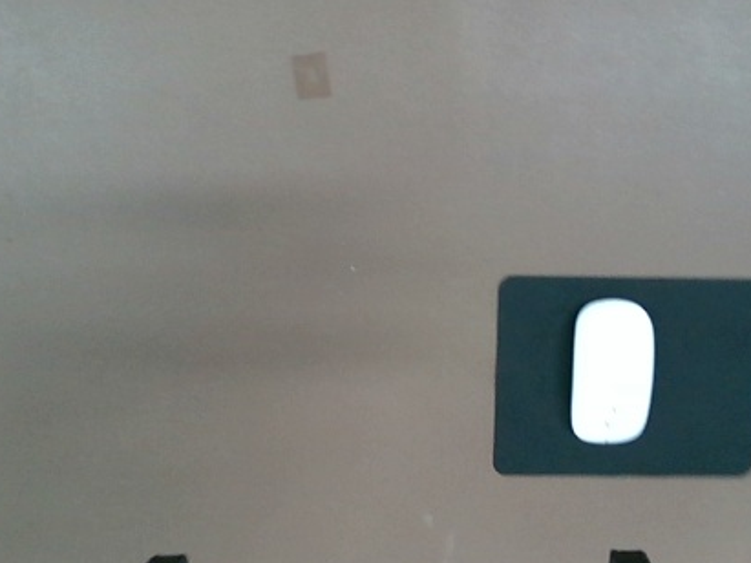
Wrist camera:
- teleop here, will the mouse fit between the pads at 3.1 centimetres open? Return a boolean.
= False
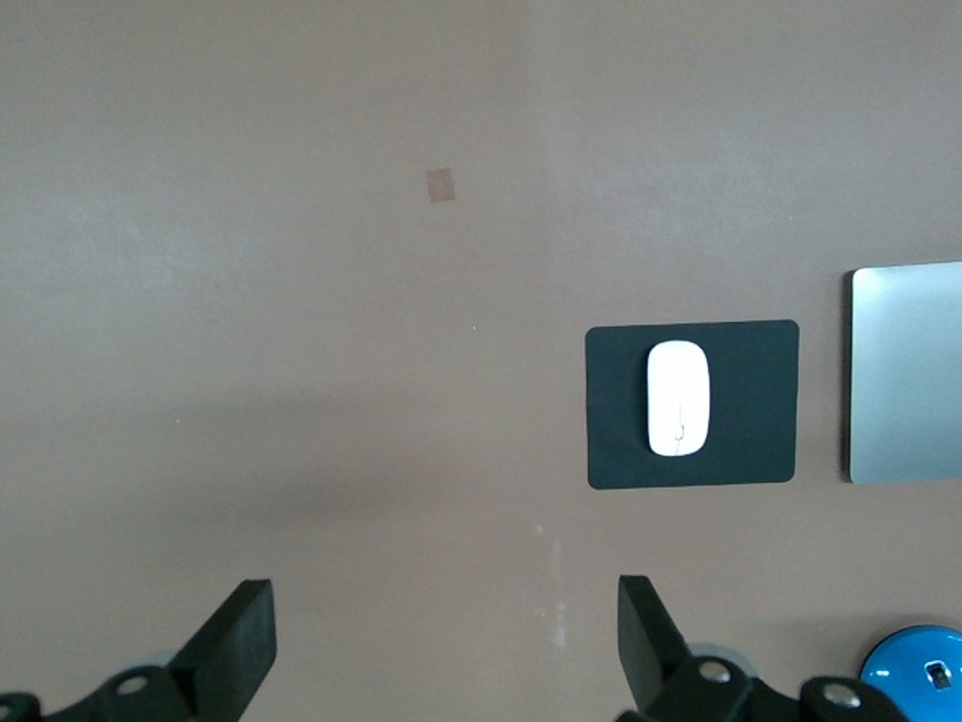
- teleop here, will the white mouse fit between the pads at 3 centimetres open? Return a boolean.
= False
